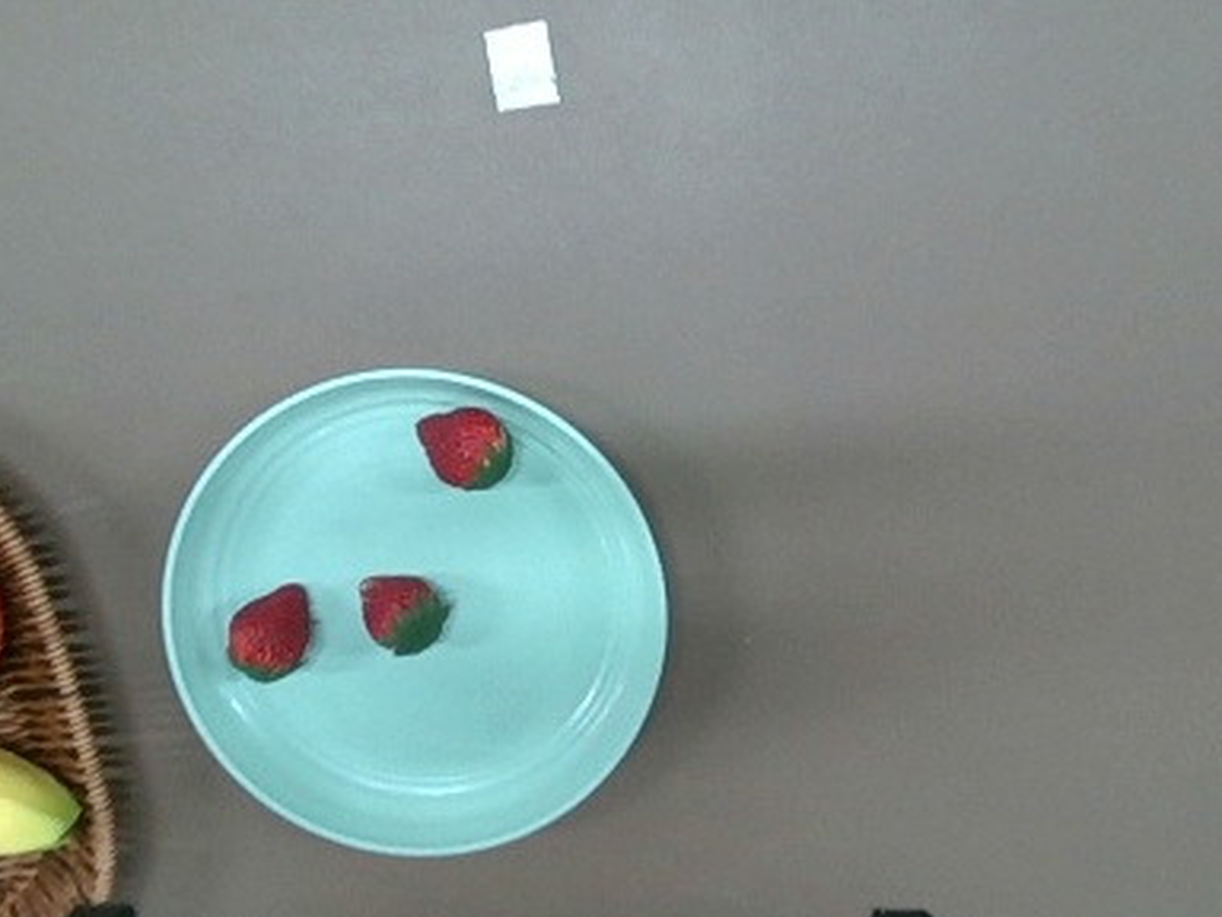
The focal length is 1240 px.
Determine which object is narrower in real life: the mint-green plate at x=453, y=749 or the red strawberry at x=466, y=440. The red strawberry
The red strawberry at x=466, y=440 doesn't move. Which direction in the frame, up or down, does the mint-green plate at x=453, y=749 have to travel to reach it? Up
